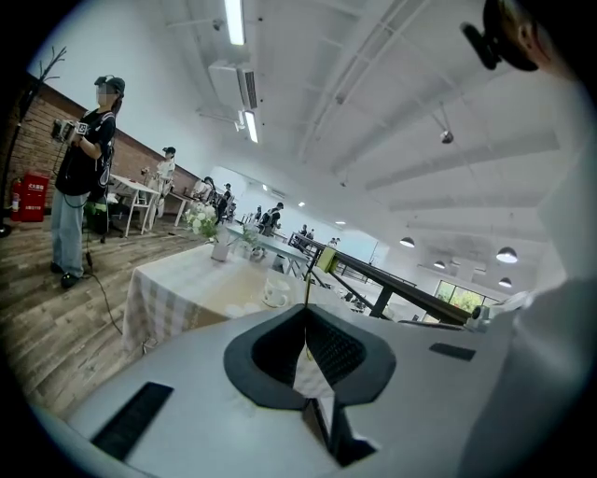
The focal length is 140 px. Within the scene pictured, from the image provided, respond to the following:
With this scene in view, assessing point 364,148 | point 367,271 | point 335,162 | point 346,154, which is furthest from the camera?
point 335,162

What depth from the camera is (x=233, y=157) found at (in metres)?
3.004

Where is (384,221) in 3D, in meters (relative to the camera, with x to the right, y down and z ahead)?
(2.430, -0.443, 3.600)

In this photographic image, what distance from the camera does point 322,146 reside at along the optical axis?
7.924ft

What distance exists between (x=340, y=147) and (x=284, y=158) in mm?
1460

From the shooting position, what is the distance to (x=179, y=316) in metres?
0.228

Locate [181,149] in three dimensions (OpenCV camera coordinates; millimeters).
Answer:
(-2001, -1498, 1752)

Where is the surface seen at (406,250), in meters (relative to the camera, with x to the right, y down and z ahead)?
(3.377, 0.418, 3.784)

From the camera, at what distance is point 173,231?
176.7 centimetres

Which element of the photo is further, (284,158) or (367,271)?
(284,158)

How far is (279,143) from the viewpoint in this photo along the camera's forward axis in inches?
109.49

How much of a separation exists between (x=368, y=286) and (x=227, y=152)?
5.684m

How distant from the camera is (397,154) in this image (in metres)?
1.781

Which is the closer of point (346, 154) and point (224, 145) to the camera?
point (346, 154)

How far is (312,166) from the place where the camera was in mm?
3226

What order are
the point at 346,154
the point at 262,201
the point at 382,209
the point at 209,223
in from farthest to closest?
the point at 262,201
the point at 382,209
the point at 346,154
the point at 209,223

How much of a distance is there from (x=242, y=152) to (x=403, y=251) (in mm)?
5325

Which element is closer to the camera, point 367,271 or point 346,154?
point 367,271

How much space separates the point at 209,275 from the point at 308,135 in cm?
262.0

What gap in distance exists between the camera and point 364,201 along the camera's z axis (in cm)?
349.2

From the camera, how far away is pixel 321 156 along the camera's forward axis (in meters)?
2.769

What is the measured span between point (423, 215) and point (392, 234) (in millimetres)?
1030

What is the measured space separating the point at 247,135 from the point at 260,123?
2.002 ft
